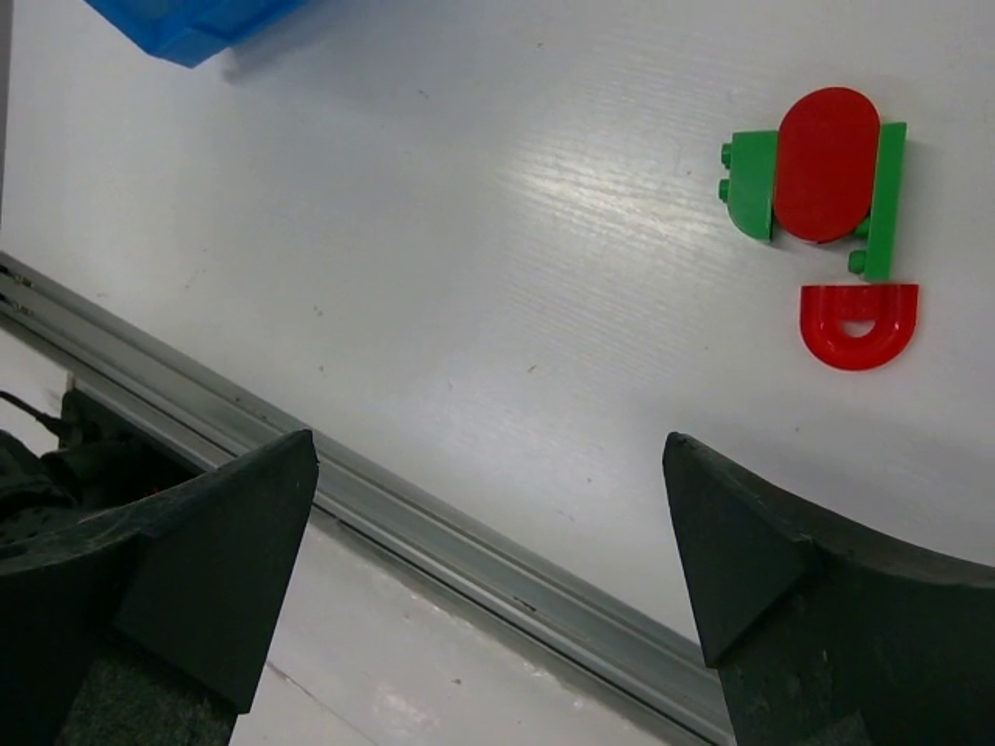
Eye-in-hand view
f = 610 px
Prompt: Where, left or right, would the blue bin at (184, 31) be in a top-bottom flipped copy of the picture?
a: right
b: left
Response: b

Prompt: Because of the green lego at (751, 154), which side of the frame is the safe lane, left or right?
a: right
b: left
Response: b

